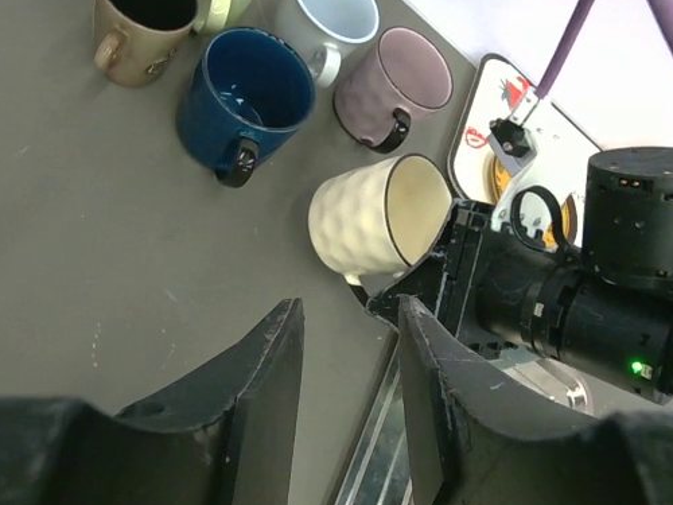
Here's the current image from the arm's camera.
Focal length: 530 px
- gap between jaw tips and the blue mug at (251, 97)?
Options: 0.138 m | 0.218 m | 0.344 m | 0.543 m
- 0.344 m
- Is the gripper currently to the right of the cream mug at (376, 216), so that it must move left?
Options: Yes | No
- No
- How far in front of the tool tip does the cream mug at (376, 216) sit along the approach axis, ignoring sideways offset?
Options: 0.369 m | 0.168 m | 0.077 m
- 0.168 m
